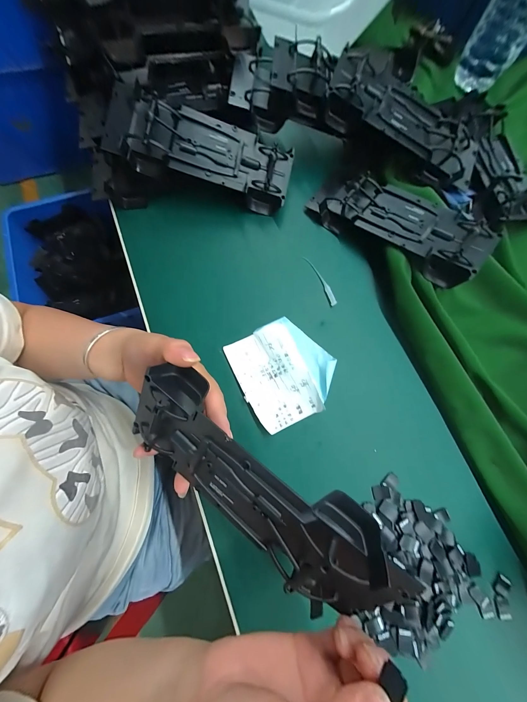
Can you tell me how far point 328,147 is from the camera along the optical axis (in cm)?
28.6

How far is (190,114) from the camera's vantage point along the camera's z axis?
0.260m

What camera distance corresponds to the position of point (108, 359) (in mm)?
237

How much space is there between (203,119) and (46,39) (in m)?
0.858

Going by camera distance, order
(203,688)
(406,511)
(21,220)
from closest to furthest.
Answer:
(203,688) < (406,511) < (21,220)

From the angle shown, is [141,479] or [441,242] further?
[141,479]

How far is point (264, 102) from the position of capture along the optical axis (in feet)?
0.878

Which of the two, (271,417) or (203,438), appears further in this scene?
(271,417)

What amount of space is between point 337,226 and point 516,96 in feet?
1.029

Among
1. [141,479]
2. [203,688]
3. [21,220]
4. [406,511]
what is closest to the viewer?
[203,688]

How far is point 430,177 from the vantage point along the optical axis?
28.6 centimetres

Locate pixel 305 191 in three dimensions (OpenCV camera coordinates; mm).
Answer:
(51, -192, 301)

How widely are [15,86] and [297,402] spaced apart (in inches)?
59.00

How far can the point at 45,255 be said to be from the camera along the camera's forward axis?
2.529ft

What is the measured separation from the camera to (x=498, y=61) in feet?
1.034

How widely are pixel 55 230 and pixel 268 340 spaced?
98.2 cm

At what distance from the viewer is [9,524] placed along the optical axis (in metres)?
0.172

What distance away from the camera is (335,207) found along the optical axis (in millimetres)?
286

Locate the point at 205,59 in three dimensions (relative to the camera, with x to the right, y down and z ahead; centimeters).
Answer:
(-6.0, -30.2, 25.9)

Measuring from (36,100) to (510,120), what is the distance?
4.897 ft

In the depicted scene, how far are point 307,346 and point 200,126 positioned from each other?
25.7cm

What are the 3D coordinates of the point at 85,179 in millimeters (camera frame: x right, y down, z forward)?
(-869, -837, 1220)
